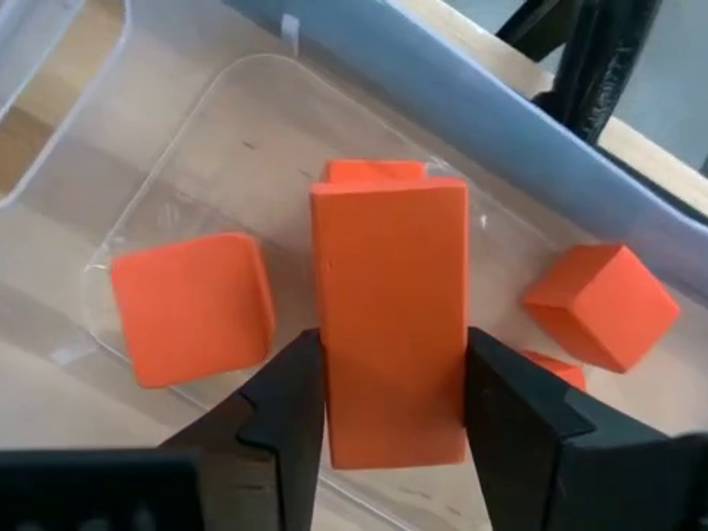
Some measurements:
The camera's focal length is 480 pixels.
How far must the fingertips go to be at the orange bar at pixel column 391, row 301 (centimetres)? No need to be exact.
~2 centimetres
